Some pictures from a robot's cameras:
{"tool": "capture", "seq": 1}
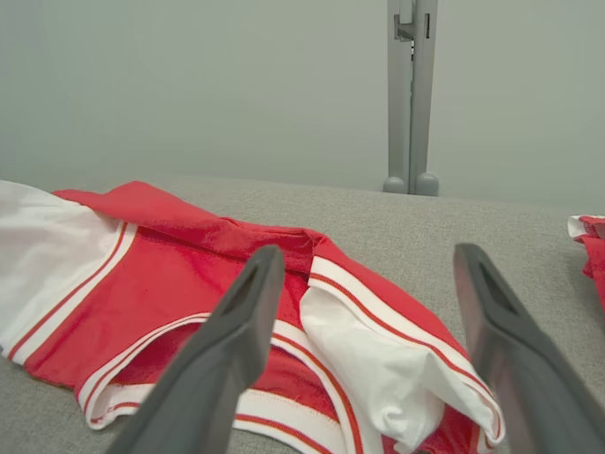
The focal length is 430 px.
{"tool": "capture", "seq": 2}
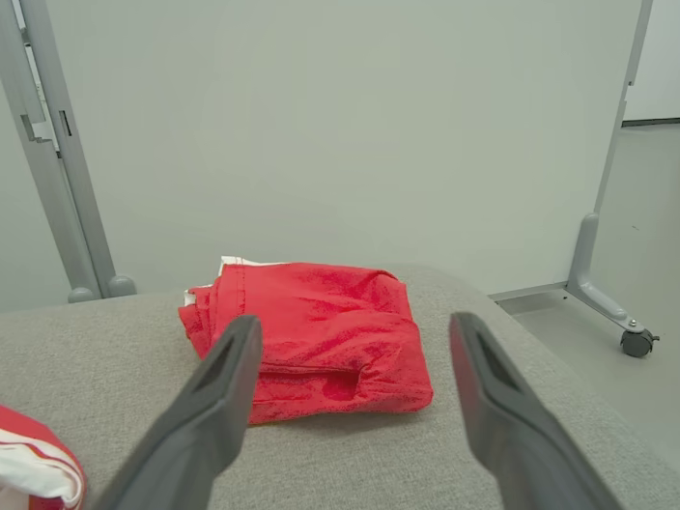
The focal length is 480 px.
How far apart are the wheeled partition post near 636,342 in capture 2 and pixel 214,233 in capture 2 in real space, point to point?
36.1 inches
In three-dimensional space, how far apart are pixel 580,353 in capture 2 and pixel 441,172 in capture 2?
21.9 inches
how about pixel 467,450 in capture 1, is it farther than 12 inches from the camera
no
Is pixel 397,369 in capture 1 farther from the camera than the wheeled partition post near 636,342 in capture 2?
no
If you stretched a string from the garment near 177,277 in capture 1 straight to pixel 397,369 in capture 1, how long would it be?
7.0 inches
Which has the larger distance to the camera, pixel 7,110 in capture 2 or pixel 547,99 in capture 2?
pixel 547,99 in capture 2
